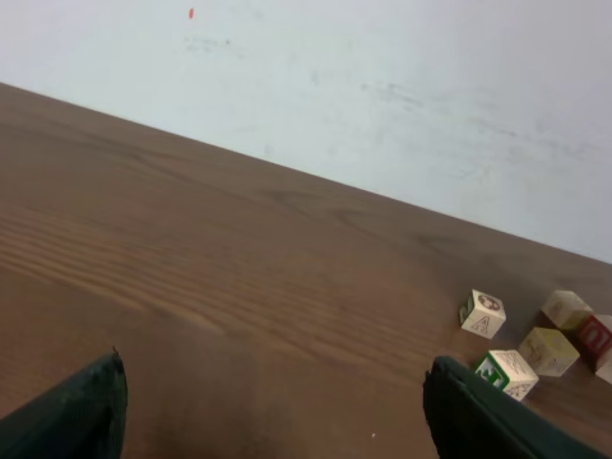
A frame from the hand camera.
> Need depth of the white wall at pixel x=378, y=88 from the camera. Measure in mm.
Roughly 548 millimetres
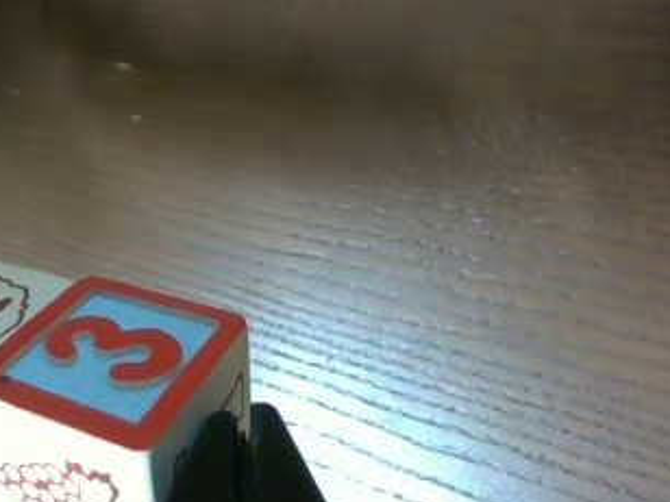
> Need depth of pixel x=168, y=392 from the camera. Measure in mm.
Roughly 90 millimetres
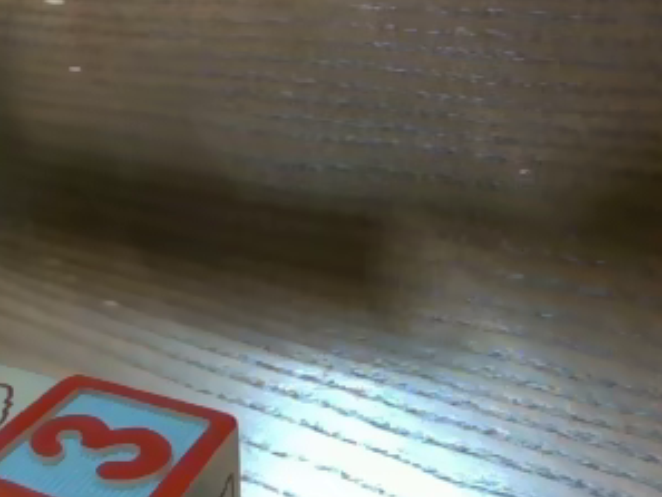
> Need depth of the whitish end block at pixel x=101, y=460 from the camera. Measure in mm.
Roughly 93 millimetres
